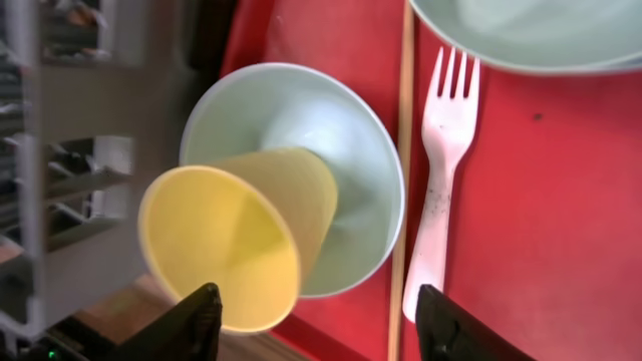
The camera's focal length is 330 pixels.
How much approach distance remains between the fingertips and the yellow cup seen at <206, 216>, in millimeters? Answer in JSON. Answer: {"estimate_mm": 60}
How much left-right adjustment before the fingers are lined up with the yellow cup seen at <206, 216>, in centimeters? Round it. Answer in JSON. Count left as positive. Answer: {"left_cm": 5}
